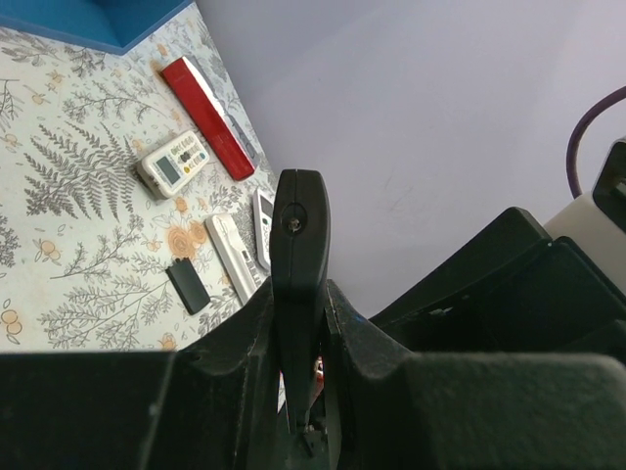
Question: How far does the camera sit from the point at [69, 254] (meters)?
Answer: 0.301m or so.

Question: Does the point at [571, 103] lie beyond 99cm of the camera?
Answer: no

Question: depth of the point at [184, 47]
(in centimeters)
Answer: It's roughly 62.8cm from the lens.

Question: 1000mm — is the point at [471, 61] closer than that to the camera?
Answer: yes

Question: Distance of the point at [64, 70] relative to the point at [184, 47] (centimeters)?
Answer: Somewhere around 30.1cm.

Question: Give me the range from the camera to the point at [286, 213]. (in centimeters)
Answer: About 9.1cm from the camera.

